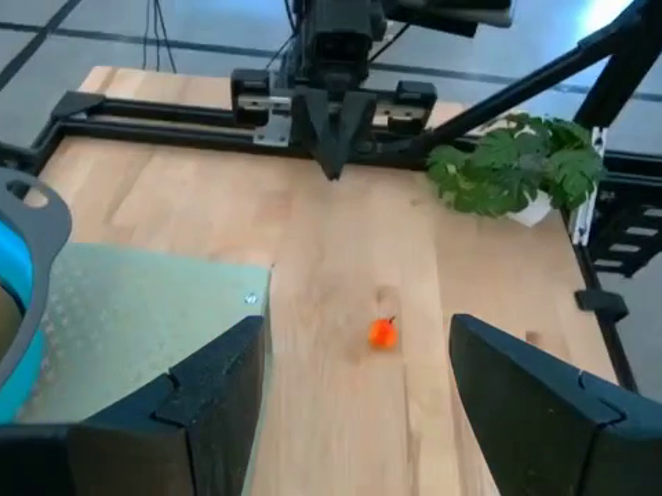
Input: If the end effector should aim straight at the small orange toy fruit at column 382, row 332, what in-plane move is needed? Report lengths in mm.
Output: 62 mm right, 186 mm down
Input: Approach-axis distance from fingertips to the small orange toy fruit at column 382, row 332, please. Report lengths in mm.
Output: approx. 321 mm
